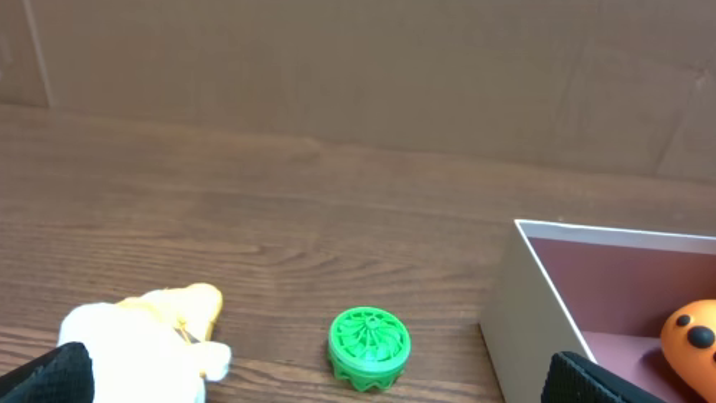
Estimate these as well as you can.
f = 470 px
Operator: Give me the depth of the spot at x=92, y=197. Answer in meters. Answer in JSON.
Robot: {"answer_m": 0.434}
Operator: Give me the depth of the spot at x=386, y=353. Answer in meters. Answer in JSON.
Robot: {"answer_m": 0.287}
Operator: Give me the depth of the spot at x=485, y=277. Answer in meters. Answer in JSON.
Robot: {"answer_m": 0.405}
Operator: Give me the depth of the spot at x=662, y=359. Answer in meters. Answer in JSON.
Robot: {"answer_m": 0.346}
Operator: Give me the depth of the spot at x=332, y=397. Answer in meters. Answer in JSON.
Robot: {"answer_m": 0.281}
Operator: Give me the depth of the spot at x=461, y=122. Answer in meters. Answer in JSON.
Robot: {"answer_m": 0.603}
